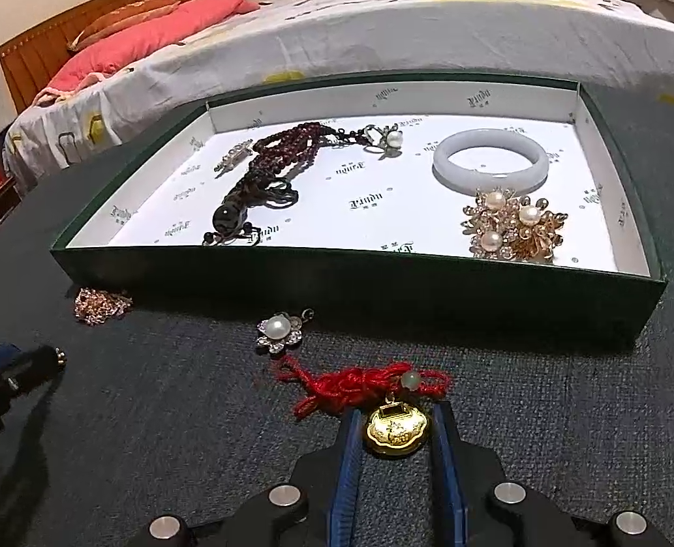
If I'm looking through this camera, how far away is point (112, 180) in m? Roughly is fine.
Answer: 0.27 metres
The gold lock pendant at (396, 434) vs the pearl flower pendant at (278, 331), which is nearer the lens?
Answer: the gold lock pendant
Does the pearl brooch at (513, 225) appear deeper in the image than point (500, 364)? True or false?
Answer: true
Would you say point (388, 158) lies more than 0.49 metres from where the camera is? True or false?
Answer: false
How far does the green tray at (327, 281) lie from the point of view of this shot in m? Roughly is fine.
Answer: 0.15 metres
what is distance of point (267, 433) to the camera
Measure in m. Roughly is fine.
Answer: 0.13 metres
